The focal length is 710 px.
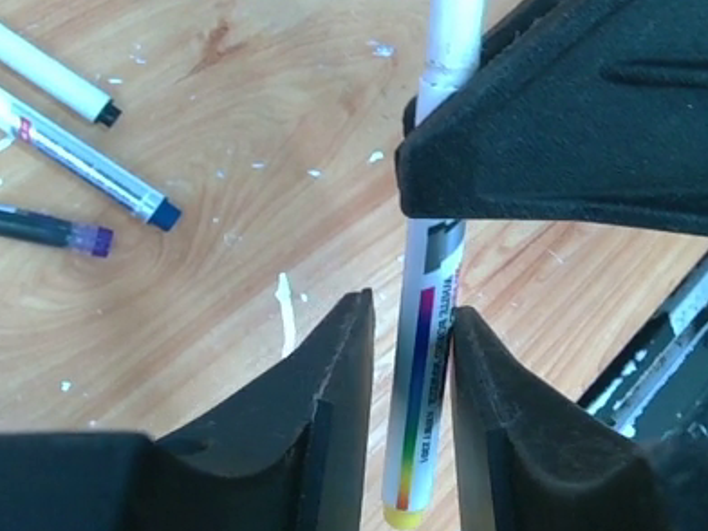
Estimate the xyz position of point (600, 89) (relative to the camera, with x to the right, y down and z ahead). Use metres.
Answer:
(0.036, -0.026, 0.098)

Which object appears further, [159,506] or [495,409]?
[495,409]

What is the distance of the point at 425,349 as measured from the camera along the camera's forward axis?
5.01 inches

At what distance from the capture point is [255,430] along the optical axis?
0.082m

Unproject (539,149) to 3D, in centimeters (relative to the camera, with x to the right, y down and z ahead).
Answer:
(2.8, -1.8, 10.4)

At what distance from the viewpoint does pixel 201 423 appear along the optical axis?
3.41 inches

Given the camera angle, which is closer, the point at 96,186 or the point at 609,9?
the point at 609,9

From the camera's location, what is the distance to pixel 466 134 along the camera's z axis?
0.340 ft

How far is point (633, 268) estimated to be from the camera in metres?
0.319

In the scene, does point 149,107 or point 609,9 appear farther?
point 149,107

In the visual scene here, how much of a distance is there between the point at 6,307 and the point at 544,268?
20.4cm

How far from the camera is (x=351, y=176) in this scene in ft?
0.881

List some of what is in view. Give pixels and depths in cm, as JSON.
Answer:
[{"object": "uncapped pen", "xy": [443, 2], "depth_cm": 10.1}]

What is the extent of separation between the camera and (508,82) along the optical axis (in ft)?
0.323

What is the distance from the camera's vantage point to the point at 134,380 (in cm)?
23.7

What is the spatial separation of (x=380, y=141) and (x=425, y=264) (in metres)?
0.162

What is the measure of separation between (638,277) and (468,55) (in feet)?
0.815

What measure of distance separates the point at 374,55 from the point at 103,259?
4.97 inches
